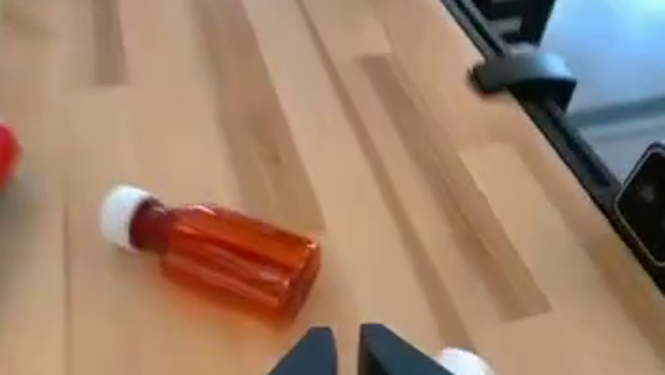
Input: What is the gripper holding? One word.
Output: Nothing
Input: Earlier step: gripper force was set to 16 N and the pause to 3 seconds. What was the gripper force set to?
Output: 16 N
Input: What's the distance from my viewpoint to the spot at pixel column 27, row 347?
Output: 26.4 centimetres
Input: For the log: distance between the spot at pixel column 27, row 347 and the point located at column 227, row 257?
Output: 10.0 centimetres
Input: camera distance: the spot at pixel column 19, row 196 less than the point located at column 227, row 257? (Y/N)
Output: N
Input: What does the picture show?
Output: An orange-red translucent bottle with a white cap lies on a wooden surface, with dark gripper tips at the bottom edge and a few other objects partly in view.
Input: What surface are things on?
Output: They are on a light wooden surface made of joined strips.
